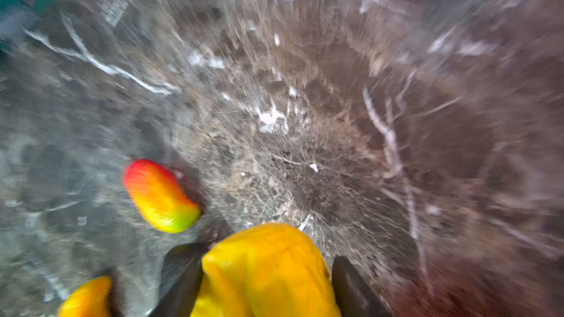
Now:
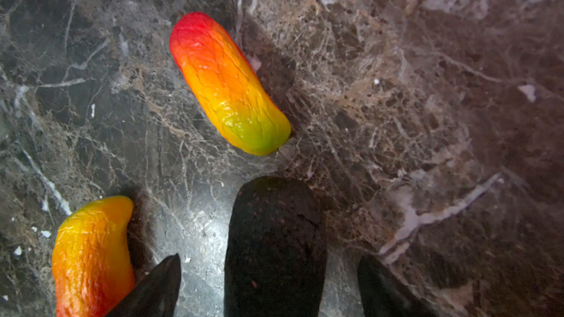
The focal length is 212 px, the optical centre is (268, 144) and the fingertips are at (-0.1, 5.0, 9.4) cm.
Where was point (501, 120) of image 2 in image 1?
[305, 184]
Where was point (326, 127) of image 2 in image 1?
[220, 205]
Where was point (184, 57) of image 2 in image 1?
[132, 187]
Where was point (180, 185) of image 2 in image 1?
[139, 260]
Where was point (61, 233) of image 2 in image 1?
[60, 312]
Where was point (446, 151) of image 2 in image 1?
[283, 206]
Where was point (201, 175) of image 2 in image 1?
[151, 250]
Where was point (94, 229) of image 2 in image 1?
[83, 303]
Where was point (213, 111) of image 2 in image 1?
[149, 214]
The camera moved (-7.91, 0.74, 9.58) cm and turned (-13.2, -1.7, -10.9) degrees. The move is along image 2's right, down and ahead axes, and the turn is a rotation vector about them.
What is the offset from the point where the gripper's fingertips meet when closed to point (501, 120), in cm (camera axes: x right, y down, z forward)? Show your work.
Match in image 1: (305, 184)
Lens distortion: small
Corrected for the turn = (305, 184) rotated by (13.2, 1.7, 10.9) degrees = (307, 142)
Disparity in x = 307 - 501 = -194 px
Pixels from centre = 307 - 268 = 39 px
Depth = (focal length · move right - pixels from centre · move ahead) / disparity = (212 · (-7.91) - 39 · 9.58) / (-194) = (-1676.92 - 373.62) / (-194) = -2050.54 / (-194) = 10.6 cm
Right of the camera = (x - centre x) · depth / focal length = (501 - 268) · 10.6 / 212 = 11.6 cm
Down from the camera = (y - centre y) · depth / focal length = (120 - 144) · 10.6 / 212 = -1.2 cm
Offset = (right, down, depth) - fingertips = (11.6, -1.2, 10.6) - (-0.1, 5.0, 9.4) = (11.7, -6.2, 1.2) cm
Is that point where the fingertips would close? no
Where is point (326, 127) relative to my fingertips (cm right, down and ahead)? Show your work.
Match in image 1: (220, 205)
Lens distortion: small
Corrected for the turn = (220, 205) rotated by (13.2, 1.7, 10.9) degrees = (222, 146)
Disparity in x = 222 - 326 = -104 px
Pixels from centre = 222 - 268 = -46 px
Depth = (focal length · move right - pixels from centre · move ahead) / disparity = (212 · (-7.91) - (-46) · 9.58) / (-104) = (-1676.92 - (-440.68)) / (-104) = -1236.24 / (-104) = 11.9 cm
Right of the camera = (x - centre x) · depth / focal length = (326 - 268) · 11.9 / 212 = 3.3 cm
Down from the camera = (y - centre y) · depth / focal length = (127 - 144) · 11.9 / 212 = -1.0 cm
Offset = (right, down, depth) - fingertips = (3.3, -1.0, 11.9) - (-0.1, 5.0, 9.4) = (3.4, -6.0, 2.5) cm
Is that point where the fingertips would close? no
